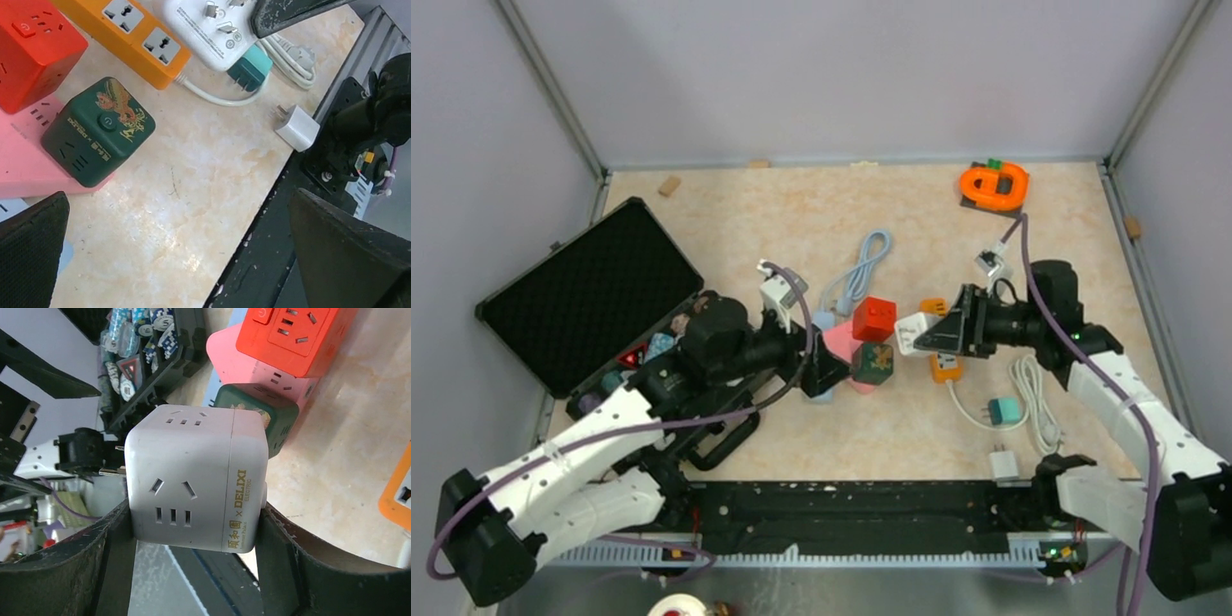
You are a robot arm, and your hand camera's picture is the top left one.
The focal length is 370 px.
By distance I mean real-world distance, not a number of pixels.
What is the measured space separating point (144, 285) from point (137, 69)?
0.216 m

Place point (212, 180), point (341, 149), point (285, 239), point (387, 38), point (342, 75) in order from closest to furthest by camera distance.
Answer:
point (212, 180), point (285, 239), point (341, 149), point (342, 75), point (387, 38)

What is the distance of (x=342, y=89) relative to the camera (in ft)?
1.794

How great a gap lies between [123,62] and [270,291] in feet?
0.953

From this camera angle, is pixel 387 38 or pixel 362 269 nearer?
pixel 362 269

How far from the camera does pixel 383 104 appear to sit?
1.363 feet

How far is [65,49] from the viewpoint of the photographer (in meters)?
0.255

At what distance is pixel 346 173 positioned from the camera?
1.610ft

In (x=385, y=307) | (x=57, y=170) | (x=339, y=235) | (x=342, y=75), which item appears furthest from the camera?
(x=342, y=75)

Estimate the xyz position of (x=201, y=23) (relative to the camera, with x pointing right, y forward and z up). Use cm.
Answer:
(-0.3, 20.7, 7.5)

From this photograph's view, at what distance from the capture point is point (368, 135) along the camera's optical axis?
1.519 feet

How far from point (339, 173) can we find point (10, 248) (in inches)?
17.71

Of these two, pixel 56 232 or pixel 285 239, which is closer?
pixel 56 232

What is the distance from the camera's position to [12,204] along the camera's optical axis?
10.44 inches

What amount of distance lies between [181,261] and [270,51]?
0.948 ft

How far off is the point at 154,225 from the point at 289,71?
0.905ft

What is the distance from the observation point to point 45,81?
0.259m

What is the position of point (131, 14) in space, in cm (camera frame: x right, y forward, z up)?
(-7.7, 36.5, 14.2)

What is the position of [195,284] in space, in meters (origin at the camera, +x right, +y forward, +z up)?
(-0.010, 0.355, -0.128)

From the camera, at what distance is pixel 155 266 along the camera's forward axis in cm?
34.0

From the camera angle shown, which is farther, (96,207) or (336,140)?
(336,140)

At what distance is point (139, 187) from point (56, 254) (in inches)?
8.87

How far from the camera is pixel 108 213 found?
33.0cm
